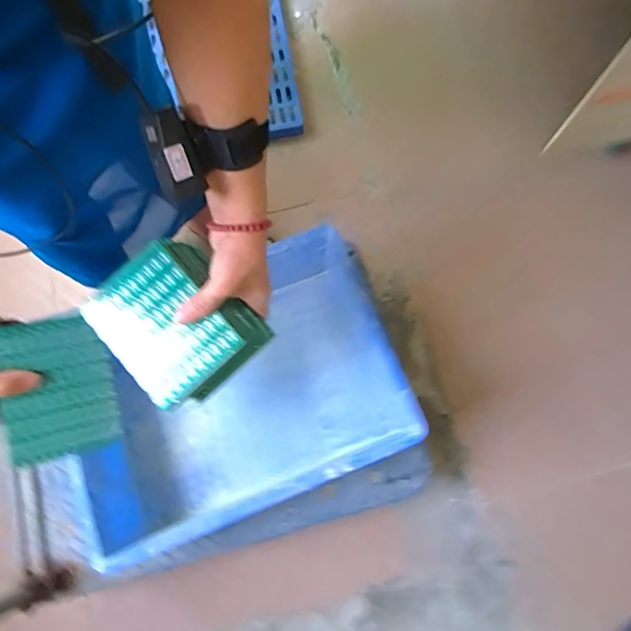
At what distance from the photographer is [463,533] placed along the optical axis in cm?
93.6

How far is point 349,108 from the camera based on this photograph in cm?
120.5

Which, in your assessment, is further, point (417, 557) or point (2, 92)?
point (417, 557)

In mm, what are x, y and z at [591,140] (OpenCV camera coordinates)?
(722, -458, 1245)

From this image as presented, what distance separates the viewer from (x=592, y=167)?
1.275 m

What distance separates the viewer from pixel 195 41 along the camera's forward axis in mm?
321

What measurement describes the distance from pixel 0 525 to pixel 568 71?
1.692m

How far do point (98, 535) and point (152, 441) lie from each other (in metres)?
0.194

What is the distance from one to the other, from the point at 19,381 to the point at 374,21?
5.166 feet

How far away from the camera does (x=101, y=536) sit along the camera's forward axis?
66.8 cm

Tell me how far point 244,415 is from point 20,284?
2.145ft

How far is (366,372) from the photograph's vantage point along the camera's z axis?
83.4cm

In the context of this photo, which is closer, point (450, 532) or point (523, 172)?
point (450, 532)

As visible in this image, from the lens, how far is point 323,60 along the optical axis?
4.155ft

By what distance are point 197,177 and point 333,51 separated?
107.1 centimetres

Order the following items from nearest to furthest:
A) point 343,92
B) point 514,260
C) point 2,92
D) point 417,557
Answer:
point 2,92 → point 417,557 → point 514,260 → point 343,92

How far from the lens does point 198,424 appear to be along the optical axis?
0.843 meters

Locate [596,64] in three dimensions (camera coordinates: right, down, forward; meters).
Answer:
(0.688, -0.615, 1.160)

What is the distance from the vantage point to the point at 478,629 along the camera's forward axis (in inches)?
34.18

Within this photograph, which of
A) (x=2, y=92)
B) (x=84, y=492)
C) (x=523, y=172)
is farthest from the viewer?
(x=523, y=172)

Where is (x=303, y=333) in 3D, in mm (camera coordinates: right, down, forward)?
(-21, 32, 878)

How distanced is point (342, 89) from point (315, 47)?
0.482ft

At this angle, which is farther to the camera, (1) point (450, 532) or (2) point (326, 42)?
(2) point (326, 42)
